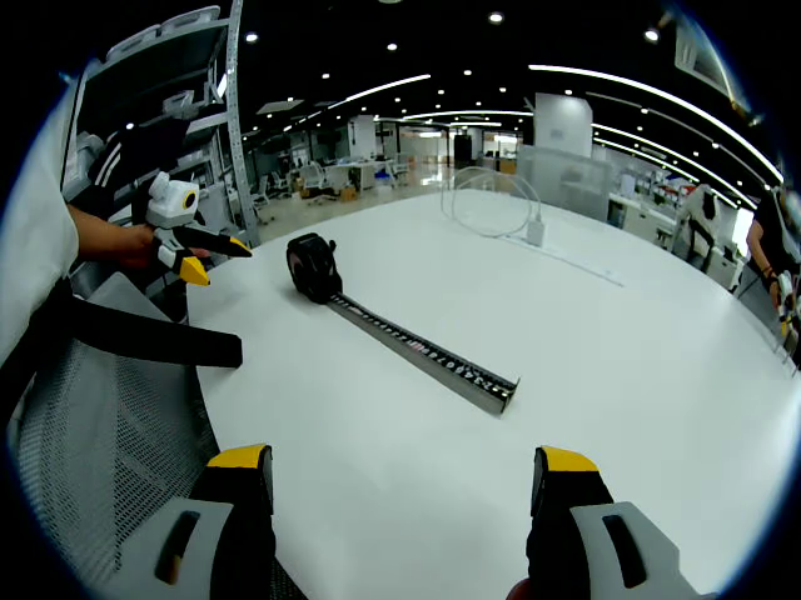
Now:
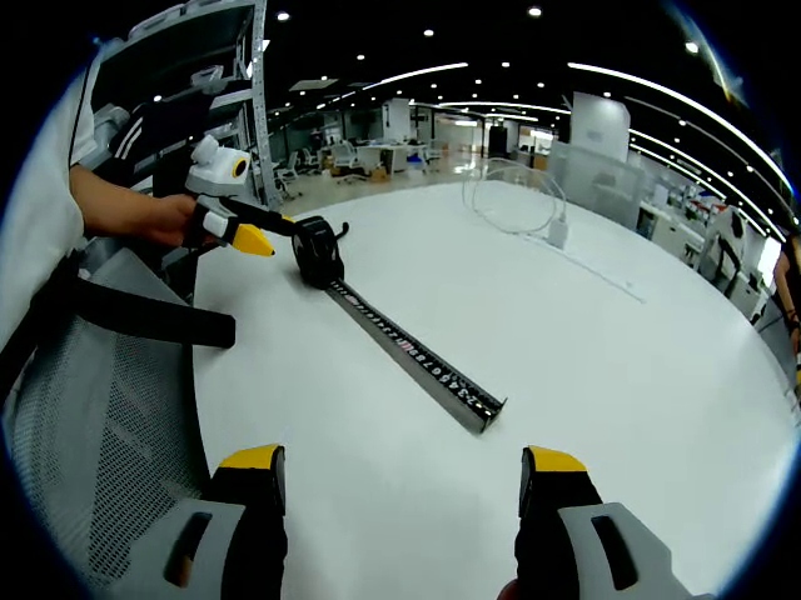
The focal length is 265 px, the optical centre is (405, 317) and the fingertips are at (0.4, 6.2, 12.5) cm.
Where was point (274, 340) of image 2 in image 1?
[285, 355]
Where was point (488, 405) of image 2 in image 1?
[503, 387]
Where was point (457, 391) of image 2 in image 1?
[473, 380]
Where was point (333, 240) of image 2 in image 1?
[330, 255]
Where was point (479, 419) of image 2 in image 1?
[499, 401]
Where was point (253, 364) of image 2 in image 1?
[262, 381]
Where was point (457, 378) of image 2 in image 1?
[470, 368]
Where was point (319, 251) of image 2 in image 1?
[319, 267]
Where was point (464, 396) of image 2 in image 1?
[481, 383]
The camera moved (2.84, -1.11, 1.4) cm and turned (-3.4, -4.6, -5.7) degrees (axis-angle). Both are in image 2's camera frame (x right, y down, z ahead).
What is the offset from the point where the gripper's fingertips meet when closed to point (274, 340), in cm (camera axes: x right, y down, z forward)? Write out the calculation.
Match in image 1: (285, 355)
Lens distortion: small
Corrected for the turn = (285, 355) rotated by (3.4, 4.6, 5.7) degrees = (308, 328)
Parallax in x = 308 - 274 = 34 px
Pixels from centre = 308 - 405 = -97 px
Depth = (focal length * move right - pixels from centre * move ahead) / parallax = (265 * 2.84 - (-97) * 1.4) / 34 = (752.6 - (-135.8)) / 34 = 888.4 / 34 = 26.1 cm
Right of the camera: about -14.1 cm
Down from the camera: about 2.5 cm
Offset = (right, down, depth) - fingertips = (-14.1, 2.5, 26.1) - (0.4, 6.2, 12.5) = (-14.5, -3.7, 13.6) cm
Would the fingertips close on that exact spot? no
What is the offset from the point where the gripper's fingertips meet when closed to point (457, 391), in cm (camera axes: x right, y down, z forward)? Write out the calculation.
Match in image 1: (473, 380)
Lens distortion: small
Corrected for the turn = (473, 380) rotated by (3.4, 4.6, 5.7) degrees = (489, 372)
Parallax in x = 489 - 457 = 32 px
Pixels from centre = 489 - 405 = 84 px
Depth = (focal length * move right - pixels from centre * move ahead) / parallax = (265 * 2.84 - 84 * 1.4) / 32 = (752.6 - 117.6) / 32 = 635 / 32 = 19.8 cm
Right of the camera: about 4.0 cm
Down from the camera: about 5.8 cm
Offset = (right, down, depth) - fingertips = (4.0, 5.8, 19.8) - (0.4, 6.2, 12.5) = (3.6, -0.4, 7.3) cm
Would the fingertips close on that exact spot? no
